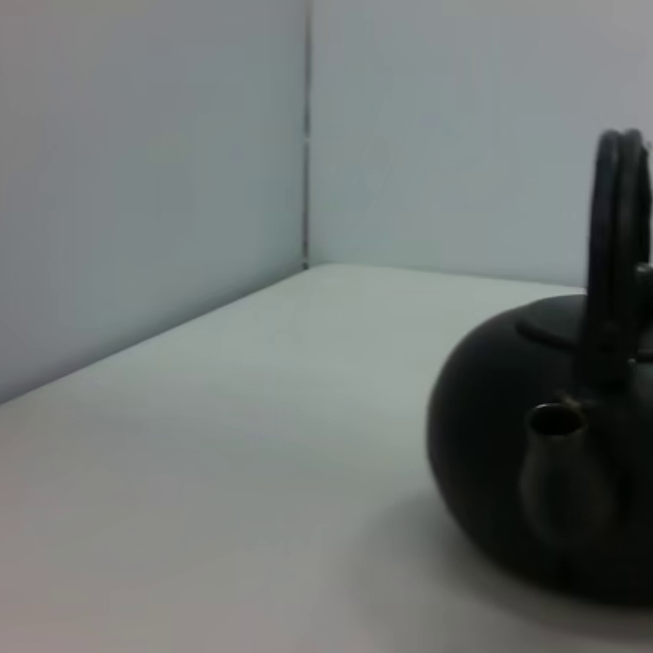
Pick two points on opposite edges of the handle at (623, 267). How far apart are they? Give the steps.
Physical span ≈ 8.4 cm
Endpoints: (611, 385), (637, 132)
Apparent span = √((637 − 611)² + (385 − 132)²) = 254 px
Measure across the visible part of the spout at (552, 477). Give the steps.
Physical span ≈ 2.4 cm
Endpoints: (520, 488), (602, 461)
Apparent span = √((602 − 520)² + (488 − 461)²) = 86 px
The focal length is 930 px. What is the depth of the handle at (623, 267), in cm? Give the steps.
Depth = focal length × physical span / apparent span = 930 × 8.4 / 254 = 30.8 cm
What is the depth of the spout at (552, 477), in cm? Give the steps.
Depth = focal length × physical span / apparent span = 930 × 2.4 / 86 = 26.0 cm
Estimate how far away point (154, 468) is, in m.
0.430
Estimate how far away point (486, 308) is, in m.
0.672
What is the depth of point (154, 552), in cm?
35.6
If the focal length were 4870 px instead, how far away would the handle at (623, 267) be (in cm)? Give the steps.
Depth = focal length × physical span / apparent span = 4870 × 8.4 / 254 = 161.1 cm
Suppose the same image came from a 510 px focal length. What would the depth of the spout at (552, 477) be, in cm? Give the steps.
Depth = focal length × physical span / apparent span = 510 × 2.4 / 86 = 14.2 cm
